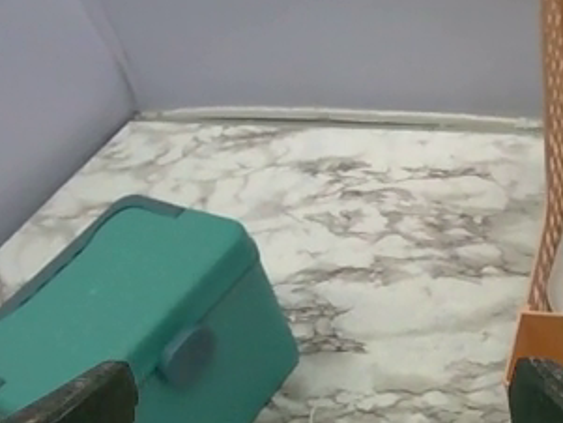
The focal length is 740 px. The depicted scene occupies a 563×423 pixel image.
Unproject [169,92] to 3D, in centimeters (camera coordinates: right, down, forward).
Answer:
(-16.1, -17.1, 112.0)

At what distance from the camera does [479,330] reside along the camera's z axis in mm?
602

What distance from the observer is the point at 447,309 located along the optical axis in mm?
631

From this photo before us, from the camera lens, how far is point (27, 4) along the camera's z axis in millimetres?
1009

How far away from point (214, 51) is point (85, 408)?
0.93 meters

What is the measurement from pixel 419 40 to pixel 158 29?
38.5 cm

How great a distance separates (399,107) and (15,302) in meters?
0.52

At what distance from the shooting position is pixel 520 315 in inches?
19.17

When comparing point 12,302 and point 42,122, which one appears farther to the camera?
point 42,122

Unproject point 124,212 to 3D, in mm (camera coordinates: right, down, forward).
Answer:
(-128, 2, 628)

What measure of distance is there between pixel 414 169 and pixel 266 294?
0.964 feet

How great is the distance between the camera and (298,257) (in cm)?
75.5

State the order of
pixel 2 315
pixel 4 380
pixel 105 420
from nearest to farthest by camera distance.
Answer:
pixel 105 420
pixel 4 380
pixel 2 315

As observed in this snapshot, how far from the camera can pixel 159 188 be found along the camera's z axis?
950 mm

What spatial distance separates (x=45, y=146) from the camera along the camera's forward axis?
1047mm

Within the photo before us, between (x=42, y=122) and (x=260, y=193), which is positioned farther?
(x=42, y=122)

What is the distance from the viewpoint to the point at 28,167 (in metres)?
1.03

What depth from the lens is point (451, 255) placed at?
0.68 metres

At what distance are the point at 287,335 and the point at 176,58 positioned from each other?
22.23 inches

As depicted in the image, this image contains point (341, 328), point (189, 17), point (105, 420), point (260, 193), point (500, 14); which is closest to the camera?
point (105, 420)

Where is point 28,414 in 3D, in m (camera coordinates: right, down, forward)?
(-0.038, 0.031, 0.113)

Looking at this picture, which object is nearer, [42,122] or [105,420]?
[105,420]

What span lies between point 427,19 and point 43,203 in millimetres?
571
